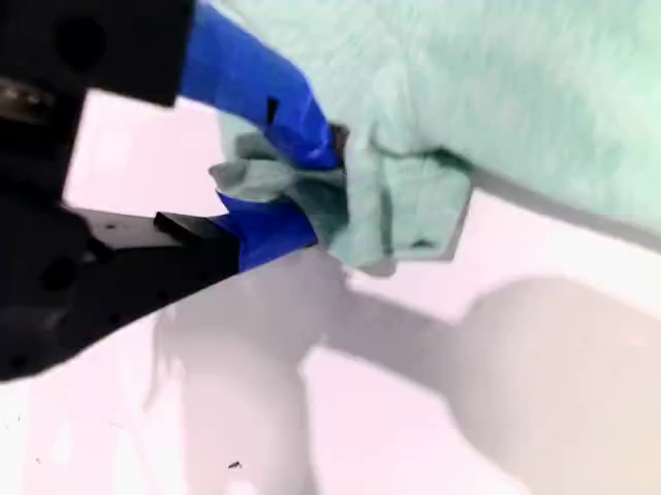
So how far is the spot at pixel (486, 347) from the bunched sleeve at (399, 211)? Use centimeters. Number only.
3.2

Estimate depth: the bunched sleeve at (399, 211). Use centimeters. Number only.
8.6

Say how far the spot at pixel (175, 315) is from the spot at pixel (625, 269). Use centimeters. Number only.
10.0

Which one's further back, the spot at pixel (175, 315) or the spot at pixel (486, 347)?
spot at pixel (175, 315)

Compute the depth of the spot at pixel (480, 408) in camera coordinates. Use centimeters. Number only.
7.1

Camera distance of the spot at pixel (133, 193)? Use centimeters. Number only.
12.4

